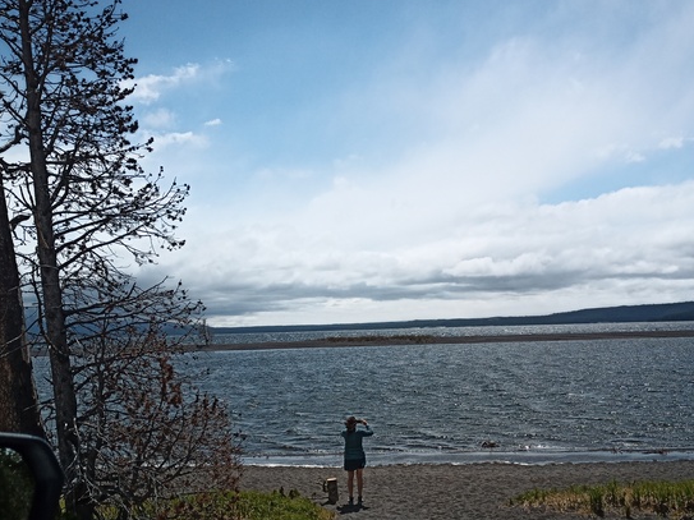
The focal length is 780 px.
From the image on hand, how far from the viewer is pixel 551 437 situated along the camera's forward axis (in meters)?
38.3

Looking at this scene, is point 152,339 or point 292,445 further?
point 292,445

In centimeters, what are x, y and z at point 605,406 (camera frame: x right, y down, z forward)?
(1717, 978, 5036)

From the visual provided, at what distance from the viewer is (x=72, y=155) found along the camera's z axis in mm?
11673

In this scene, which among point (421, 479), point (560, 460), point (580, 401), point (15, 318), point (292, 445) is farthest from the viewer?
point (580, 401)

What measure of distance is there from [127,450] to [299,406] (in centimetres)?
4163

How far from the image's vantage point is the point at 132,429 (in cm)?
1225

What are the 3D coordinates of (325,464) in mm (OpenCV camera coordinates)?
(-863, 8223, 31128)

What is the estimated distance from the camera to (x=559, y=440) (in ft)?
123

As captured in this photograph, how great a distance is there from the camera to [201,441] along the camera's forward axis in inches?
509

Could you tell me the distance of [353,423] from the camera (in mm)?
18004

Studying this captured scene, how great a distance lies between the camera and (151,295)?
12.2 meters

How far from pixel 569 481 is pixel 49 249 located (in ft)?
59.9

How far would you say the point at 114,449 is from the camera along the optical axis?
39.7ft

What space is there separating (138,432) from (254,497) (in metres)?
6.63

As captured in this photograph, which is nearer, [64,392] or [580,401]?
[64,392]

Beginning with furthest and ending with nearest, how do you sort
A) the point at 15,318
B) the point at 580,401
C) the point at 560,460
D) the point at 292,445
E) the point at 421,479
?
the point at 580,401 > the point at 292,445 > the point at 560,460 > the point at 421,479 > the point at 15,318

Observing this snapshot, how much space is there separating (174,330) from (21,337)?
7.75ft

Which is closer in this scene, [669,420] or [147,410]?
[147,410]

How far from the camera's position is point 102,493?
12010 millimetres

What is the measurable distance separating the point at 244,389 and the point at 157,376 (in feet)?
188

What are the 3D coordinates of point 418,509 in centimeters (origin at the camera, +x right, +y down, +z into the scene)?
(174, 607, 1863)

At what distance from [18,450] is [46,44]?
403 inches
